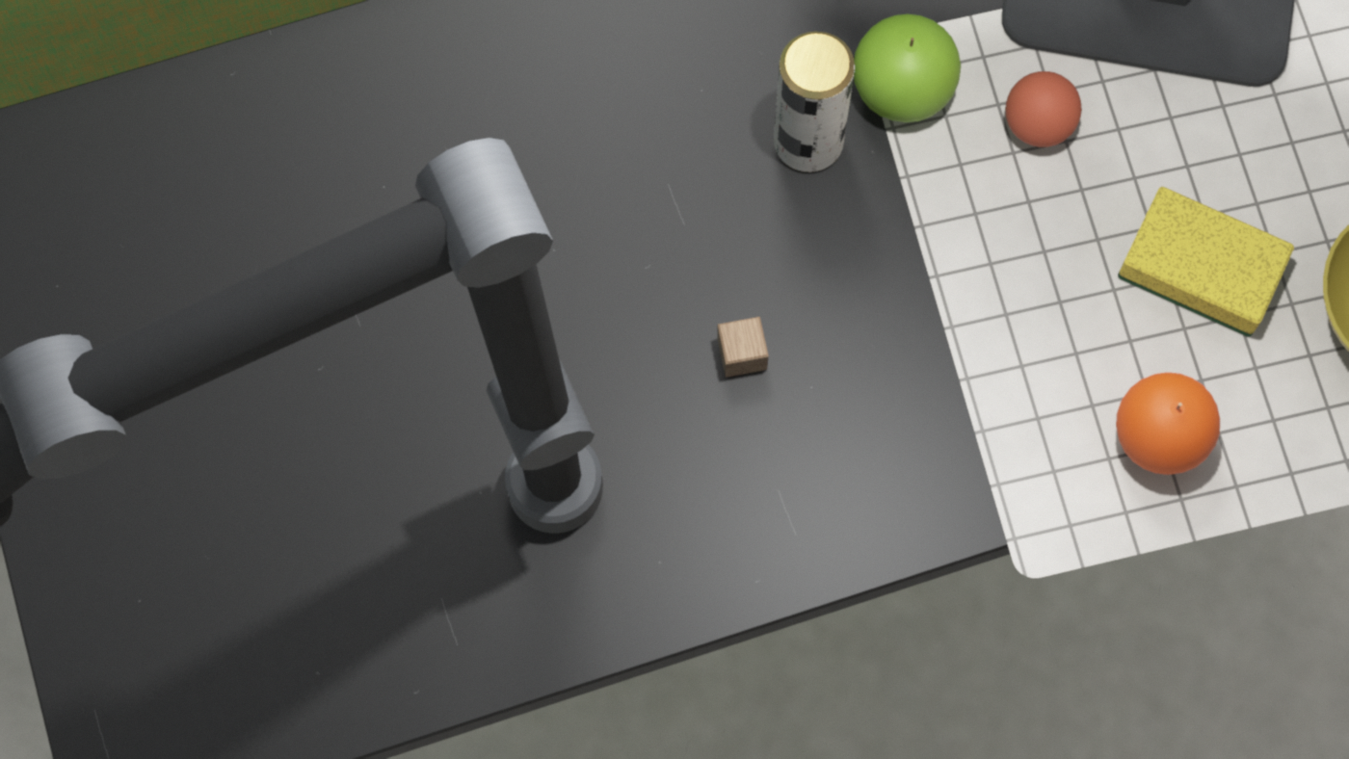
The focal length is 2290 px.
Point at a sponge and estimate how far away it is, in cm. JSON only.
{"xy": [1205, 261], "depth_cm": 167.2}
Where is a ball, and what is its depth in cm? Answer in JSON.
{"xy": [1043, 109], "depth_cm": 168.9}
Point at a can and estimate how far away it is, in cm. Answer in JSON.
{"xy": [812, 100], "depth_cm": 161.2}
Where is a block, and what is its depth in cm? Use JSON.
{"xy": [742, 347], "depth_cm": 165.5}
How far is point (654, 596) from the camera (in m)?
1.63
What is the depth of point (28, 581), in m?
1.64
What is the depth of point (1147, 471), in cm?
165.4
